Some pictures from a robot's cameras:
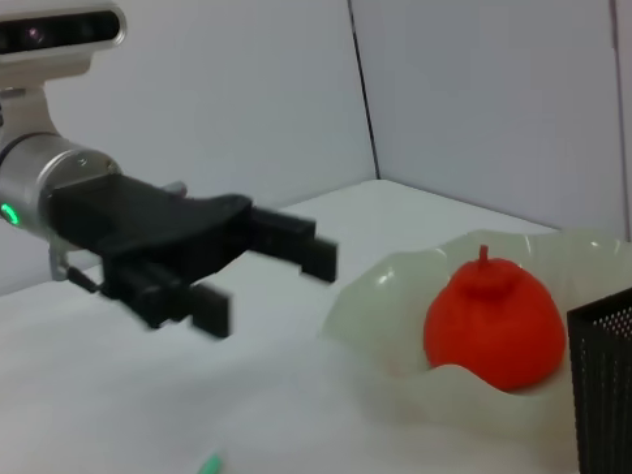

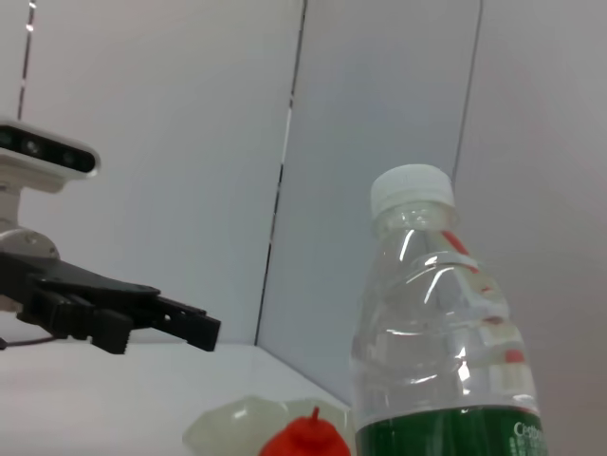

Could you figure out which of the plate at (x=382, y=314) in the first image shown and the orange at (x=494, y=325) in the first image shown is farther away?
the plate
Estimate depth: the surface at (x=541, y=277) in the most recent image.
21.1 in
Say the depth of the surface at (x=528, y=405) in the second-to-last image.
16.4 in
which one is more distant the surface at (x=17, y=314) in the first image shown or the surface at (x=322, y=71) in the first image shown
the surface at (x=322, y=71) in the first image shown
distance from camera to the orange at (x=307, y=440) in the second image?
18.7 in
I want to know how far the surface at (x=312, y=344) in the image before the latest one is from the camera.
23.6 in
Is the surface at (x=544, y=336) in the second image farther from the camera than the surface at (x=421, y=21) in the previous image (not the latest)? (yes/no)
no
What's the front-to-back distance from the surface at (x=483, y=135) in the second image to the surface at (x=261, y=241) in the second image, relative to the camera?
14.7 in
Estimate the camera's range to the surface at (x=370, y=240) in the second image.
29.9 in
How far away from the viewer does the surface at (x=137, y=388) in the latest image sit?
27.9 in
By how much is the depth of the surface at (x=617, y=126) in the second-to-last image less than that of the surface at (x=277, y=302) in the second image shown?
12.9 in
